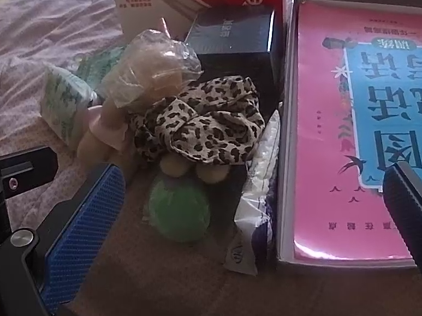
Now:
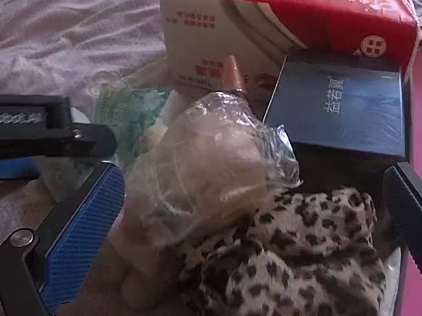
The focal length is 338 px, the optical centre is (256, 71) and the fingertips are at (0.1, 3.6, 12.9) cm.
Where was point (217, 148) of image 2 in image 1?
[149, 51]
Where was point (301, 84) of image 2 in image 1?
[206, 26]
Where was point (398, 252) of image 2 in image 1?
[277, 115]
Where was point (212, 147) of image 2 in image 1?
[146, 51]
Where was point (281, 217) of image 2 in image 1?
[192, 92]
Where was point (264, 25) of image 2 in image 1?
out of view
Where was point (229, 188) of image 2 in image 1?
[157, 71]
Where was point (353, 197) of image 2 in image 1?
[237, 78]
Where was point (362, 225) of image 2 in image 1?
[241, 90]
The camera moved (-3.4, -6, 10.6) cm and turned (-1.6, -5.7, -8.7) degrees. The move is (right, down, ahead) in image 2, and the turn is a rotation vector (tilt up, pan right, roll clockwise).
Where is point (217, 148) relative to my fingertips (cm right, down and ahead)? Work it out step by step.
Match in image 1: (149, 51)
Lens distortion: small
Without the rotation = (149, 51) rotated by (1.6, 5.7, 8.7) degrees = (189, 29)
Disparity in y = 29 - 148 = -119 px
Pixels from centre = 29 - 71 = -42 px
Depth = (focal length · move down - pixels from centre · move ahead) / disparity = (338 · (-6) - (-42) · 10.6) / (-119) = (-2028 - (-445.2)) / (-119) = -1582.8 / (-119) = 13.3 cm
Right of the camera = (x - centre x) · depth / focal length = (217 - 256) · 13.3 / 338 = -1.5 cm
Down from the camera = (y - centre y) · depth / focal length = (148 - 71) · 13.3 / 338 = 3.0 cm
Offset = (right, down, depth) - fingertips = (-1.5, 3.0, 13.3) - (0.1, 3.6, 12.9) = (-1.6, -0.6, 0.4) cm
Between the fingers? maybe
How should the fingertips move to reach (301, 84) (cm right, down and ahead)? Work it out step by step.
Match in image 1: (206, 26)
Lens distortion: small
Without the rotation = (206, 26) rotated by (1.6, 5.7, 8.7) degrees = (248, 12)
Disparity in y = 12 - 84 = -72 px
Pixels from centre = 12 - 71 = -59 px
Depth = (focal length · move down - pixels from centre · move ahead) / disparity = (338 · (-6) - (-59) · 10.6) / (-72) = (-2028 - (-625.4)) / (-72) = -1402.6 / (-72) = 19.5 cm
Right of the camera = (x - centre x) · depth / focal length = (301 - 256) · 19.5 / 338 = 2.6 cm
Down from the camera = (y - centre y) · depth / focal length = (84 - 71) · 19.5 / 338 = 0.8 cm
Offset = (right, down, depth) - fingertips = (2.6, 0.8, 19.5) - (0.1, 3.6, 12.9) = (2.5, -2.8, 6.6) cm
Between the fingers? no
